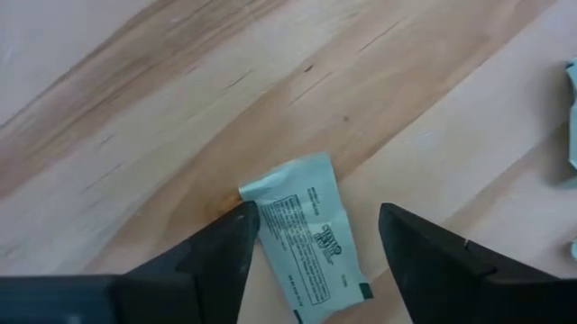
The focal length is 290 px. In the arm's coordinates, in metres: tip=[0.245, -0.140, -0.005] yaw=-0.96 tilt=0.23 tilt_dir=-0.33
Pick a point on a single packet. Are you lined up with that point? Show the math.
Single packet: pixel (306, 238)
Spot straight below the gripper: (317, 215)
Offset right in the picture ≈ -0.005 m
Offset up in the picture ≈ -0.006 m
Picture right, in the arm's axes = (cos(yaw), sin(yaw)) = (cos(-0.96), sin(-0.96)) = (0.574, -0.819)
Picture up, in the arm's axes = (-sin(yaw), cos(yaw)) = (0.819, 0.574)
Move = offset right × picture right + offset up × picture up = -0.005 × (0.574, -0.819) + (-0.006) × (0.819, 0.574) = (-0.008, 0.001) m
New position = tip + move = (0.245, -0.140) + (-0.008, 0.001) = (0.237, -0.139) m
Distance to move = √((-0.008)² + 0.001²) = 0.008 m
Lined up (within 0.02 m)? 0.008 < 0.02, so yes
